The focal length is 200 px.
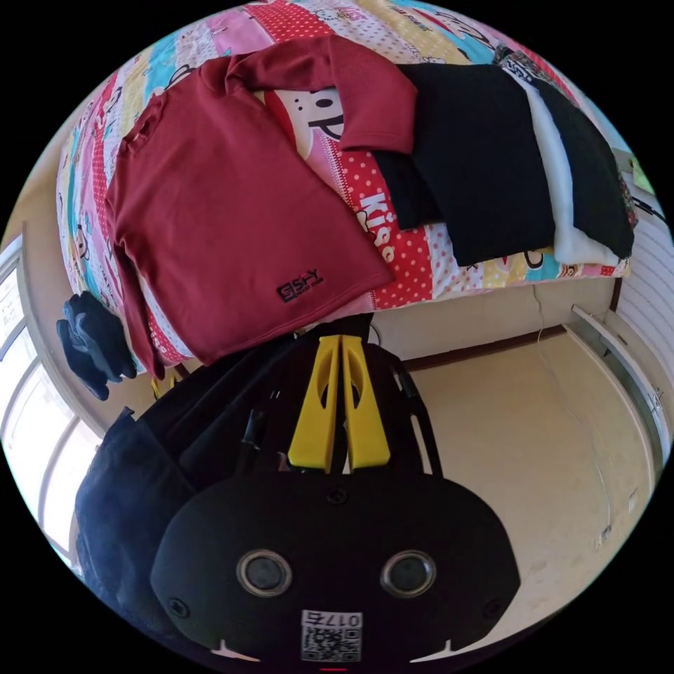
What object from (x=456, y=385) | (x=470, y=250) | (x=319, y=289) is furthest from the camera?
(x=456, y=385)

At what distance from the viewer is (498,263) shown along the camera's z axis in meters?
0.211

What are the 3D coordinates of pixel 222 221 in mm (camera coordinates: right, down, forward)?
(-165, -180, 222)

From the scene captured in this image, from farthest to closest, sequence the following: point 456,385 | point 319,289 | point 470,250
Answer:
point 456,385, point 319,289, point 470,250

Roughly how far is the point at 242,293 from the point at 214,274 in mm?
60

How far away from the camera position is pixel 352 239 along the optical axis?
21.9 cm

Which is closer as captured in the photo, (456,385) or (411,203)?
(411,203)

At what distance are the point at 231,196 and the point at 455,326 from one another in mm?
974

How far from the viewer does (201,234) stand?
0.759ft

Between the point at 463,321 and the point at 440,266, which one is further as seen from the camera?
the point at 463,321

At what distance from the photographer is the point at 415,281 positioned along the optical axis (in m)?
0.248

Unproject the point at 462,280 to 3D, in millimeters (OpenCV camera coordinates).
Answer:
(185, -96, 244)

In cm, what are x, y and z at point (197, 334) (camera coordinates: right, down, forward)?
(-27.4, -2.2, 32.9)

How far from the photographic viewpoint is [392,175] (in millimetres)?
171

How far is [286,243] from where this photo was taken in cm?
23.1

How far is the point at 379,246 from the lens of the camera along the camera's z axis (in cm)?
22.8

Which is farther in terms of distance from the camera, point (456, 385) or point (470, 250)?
point (456, 385)

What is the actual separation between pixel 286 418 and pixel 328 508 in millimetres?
38

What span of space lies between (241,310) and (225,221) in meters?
0.140

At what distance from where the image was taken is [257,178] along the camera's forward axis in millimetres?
189

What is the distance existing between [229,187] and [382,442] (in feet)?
1.094

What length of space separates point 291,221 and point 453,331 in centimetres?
90.7

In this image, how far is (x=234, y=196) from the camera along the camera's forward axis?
0.204 m
